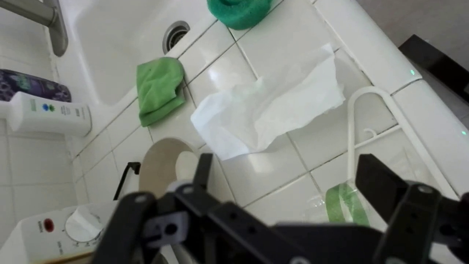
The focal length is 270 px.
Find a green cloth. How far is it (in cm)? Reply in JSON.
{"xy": [157, 88], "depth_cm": 45.9}
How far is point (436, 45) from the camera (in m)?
1.065
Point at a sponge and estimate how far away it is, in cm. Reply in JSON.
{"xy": [239, 13], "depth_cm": 37.4}
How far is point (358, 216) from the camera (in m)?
0.294
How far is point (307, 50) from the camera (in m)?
0.350
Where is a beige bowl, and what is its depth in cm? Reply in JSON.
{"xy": [157, 161], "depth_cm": 40.5}
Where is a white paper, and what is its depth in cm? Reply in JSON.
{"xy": [271, 110], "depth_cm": 35.0}
